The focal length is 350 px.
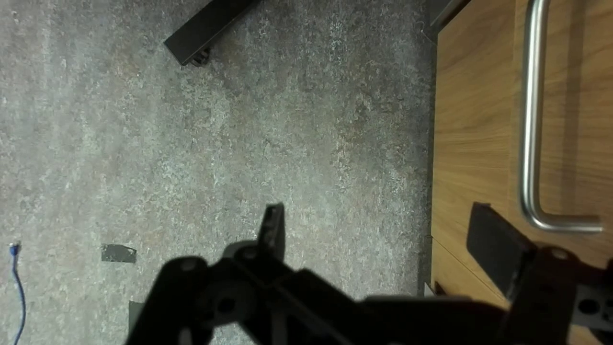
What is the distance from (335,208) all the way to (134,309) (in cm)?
63.1

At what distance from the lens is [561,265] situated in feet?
0.357

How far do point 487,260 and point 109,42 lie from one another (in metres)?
1.060

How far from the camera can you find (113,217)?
0.968 m

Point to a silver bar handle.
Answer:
(531, 120)

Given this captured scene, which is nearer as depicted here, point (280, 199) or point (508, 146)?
point (508, 146)

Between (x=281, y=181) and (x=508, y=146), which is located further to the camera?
(x=281, y=181)

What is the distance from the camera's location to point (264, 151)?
92.4 cm

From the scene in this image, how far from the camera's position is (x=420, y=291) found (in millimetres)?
915

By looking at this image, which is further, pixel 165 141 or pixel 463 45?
pixel 165 141

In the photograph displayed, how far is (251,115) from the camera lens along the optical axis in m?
0.920

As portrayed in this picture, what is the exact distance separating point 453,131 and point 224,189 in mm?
582

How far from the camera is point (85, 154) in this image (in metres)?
0.961

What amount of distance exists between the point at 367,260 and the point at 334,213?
151 millimetres

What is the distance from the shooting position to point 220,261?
0.121m

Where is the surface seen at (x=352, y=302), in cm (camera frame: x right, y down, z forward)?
(1.1, 3.2, 8.7)

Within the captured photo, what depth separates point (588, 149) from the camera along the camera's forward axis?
33.6cm

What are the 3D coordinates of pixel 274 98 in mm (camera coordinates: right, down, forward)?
(-88, -193, 912)
